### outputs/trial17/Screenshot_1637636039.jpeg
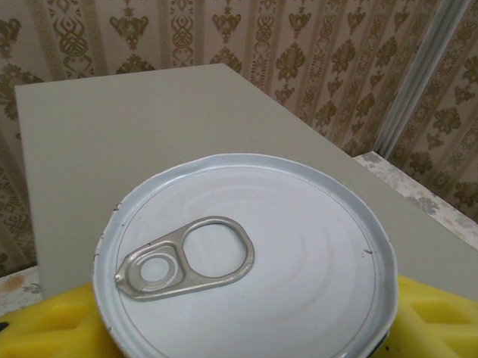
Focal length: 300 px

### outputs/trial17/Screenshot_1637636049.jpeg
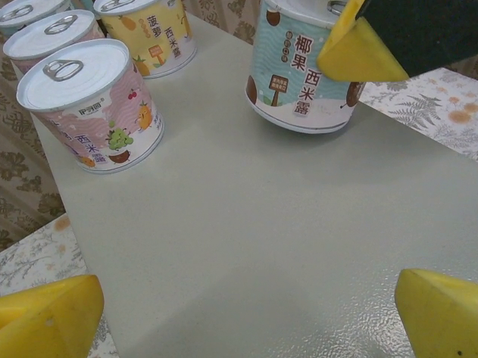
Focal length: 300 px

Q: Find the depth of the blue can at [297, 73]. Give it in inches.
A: Approximately 6.2in
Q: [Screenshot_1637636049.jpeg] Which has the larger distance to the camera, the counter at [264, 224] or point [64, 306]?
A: The counter at [264, 224]
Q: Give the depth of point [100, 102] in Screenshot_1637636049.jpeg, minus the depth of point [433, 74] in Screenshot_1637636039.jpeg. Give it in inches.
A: -22.3in
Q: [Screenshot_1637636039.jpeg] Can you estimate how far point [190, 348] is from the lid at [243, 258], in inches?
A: Approximately 0.9in
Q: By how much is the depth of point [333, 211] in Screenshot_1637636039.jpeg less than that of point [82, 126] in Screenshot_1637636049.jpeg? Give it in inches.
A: 3.7in
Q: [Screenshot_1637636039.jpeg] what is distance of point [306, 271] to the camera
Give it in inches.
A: Approximately 2.9in
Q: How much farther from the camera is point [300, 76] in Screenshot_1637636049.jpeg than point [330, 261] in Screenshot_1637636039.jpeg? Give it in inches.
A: 3.2in
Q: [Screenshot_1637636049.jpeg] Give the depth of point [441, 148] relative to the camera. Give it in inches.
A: Approximately 6.8in
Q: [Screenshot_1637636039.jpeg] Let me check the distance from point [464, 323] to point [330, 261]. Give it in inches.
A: Approximately 1.1in
